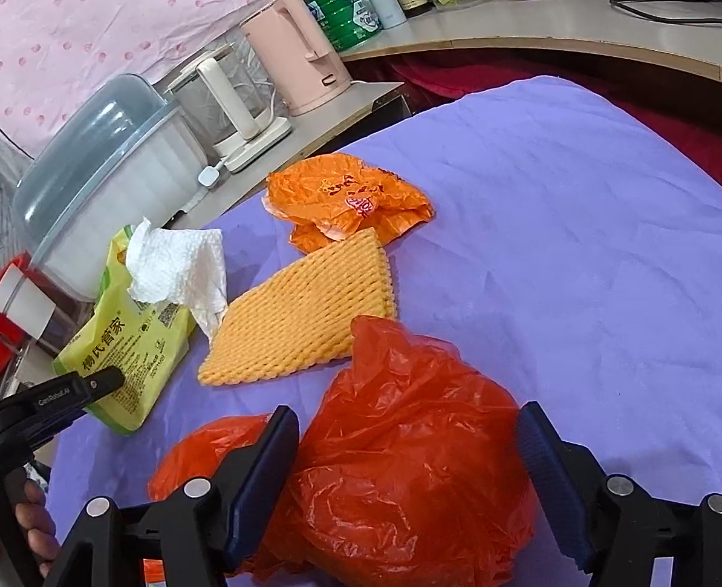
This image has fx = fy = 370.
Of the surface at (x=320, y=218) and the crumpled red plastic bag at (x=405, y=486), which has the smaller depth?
the crumpled red plastic bag at (x=405, y=486)

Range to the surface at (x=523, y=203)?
approximately 8.1 in

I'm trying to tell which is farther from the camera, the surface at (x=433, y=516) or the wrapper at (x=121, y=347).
the wrapper at (x=121, y=347)

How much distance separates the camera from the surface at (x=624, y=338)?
approximately 5.0 in

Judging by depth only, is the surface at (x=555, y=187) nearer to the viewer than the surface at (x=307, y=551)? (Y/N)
N

